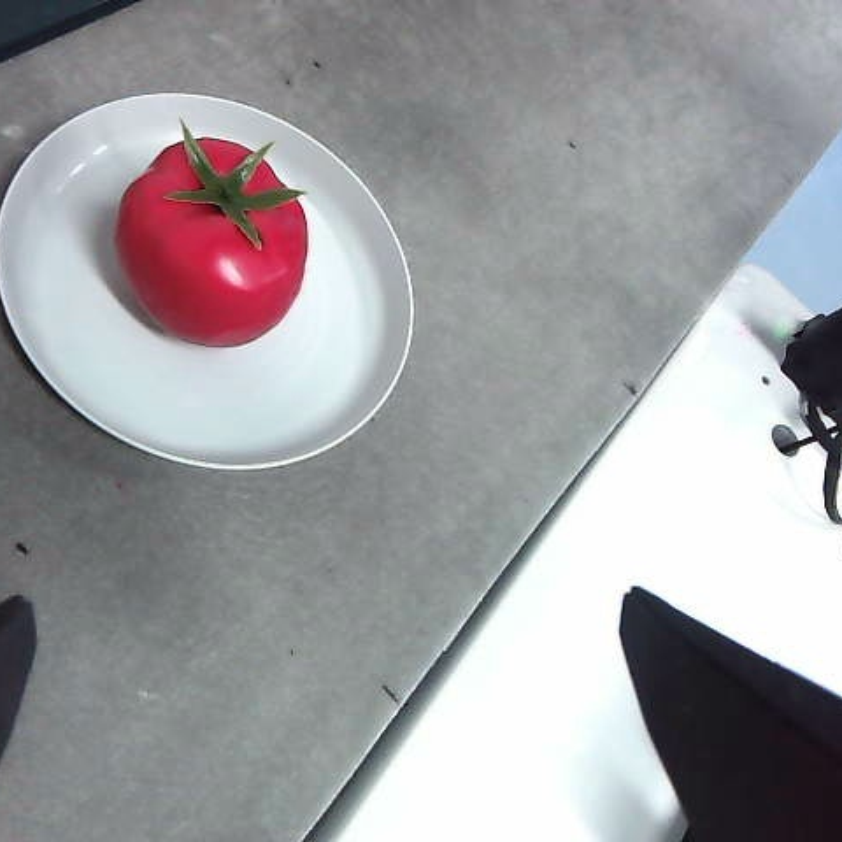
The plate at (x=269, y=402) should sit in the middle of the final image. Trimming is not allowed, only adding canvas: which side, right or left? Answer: left
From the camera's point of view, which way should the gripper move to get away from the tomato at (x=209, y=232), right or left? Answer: right
